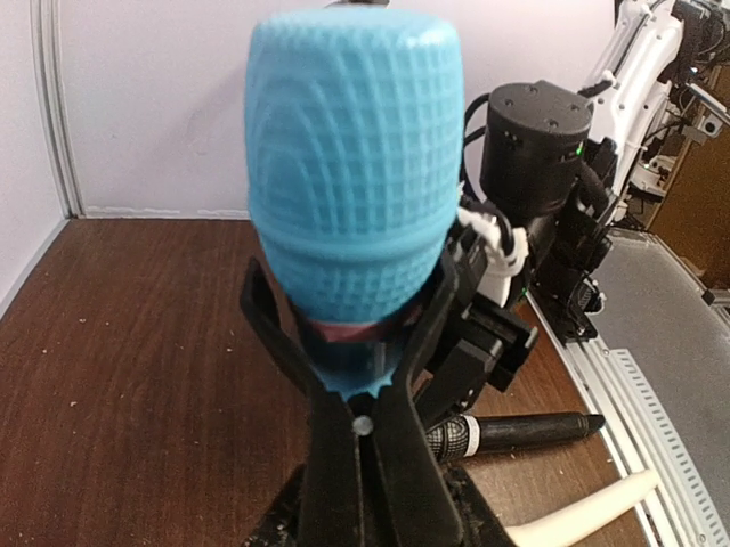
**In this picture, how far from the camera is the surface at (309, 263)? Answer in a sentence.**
In camera coordinates, the surface at (309, 263) has a depth of 0.085m.

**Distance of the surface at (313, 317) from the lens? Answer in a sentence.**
The camera's distance to the surface at (313, 317) comes out to 0.098m.

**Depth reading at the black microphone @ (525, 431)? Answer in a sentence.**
Measured from the camera, the black microphone @ (525, 431) is 0.313m away.

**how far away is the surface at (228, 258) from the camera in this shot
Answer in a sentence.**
From the lens, the surface at (228, 258) is about 0.475m away.

